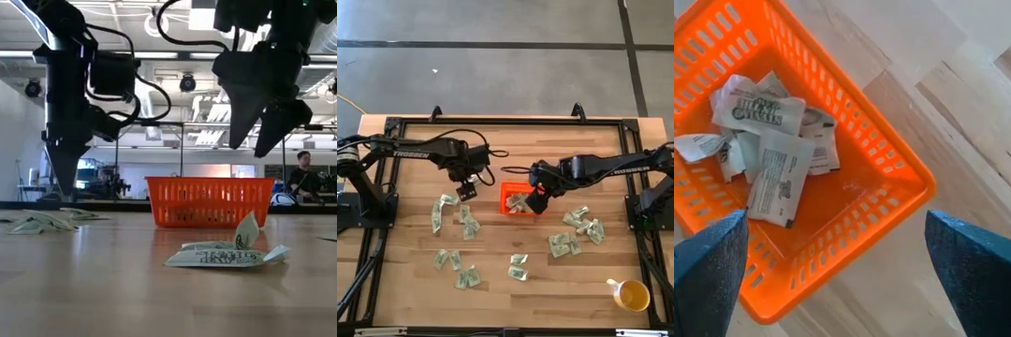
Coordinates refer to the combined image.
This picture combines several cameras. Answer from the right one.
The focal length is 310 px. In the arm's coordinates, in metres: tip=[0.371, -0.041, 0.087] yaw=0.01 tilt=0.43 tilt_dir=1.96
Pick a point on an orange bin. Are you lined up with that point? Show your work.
Orange bin: pixel (901, 178)
Where the gripper would land: (852, 203)
Error right in the picture ≈ 0.028 m
Error up in the picture ≈ 0.016 m
Picture right, in the arm's axes = (cos(yaw), sin(yaw)) = (cos(0.01), sin(0.01)) = (1.000, 0.010)
Picture up, in the arm's axes = (-sin(yaw), cos(yaw)) = (-0.010, 1.000)
Move = error right × picture right + error up × picture up = 0.028 × (1.000, 0.010) + 0.016 × (-0.010, 1.000) = (0.028, 0.016) m
Target = tip + move = (0.371, -0.041) + (0.028, 0.016) = (0.399, -0.025) m
Distance to move = √(0.028² + 0.016²) = 0.032 m
Lined up (within 0.02 m)? 0.032 ≥ 0.02, so no
